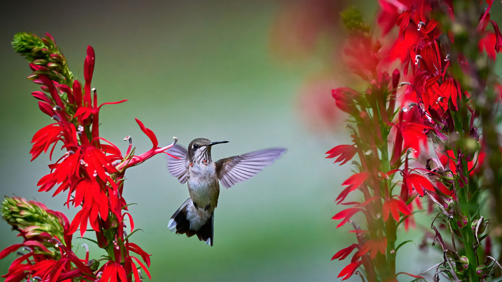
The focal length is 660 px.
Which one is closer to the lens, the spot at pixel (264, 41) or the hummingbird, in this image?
The hummingbird.
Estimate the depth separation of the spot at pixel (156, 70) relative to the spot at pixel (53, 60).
Approx. 26.7 centimetres.
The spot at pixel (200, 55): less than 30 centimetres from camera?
No.
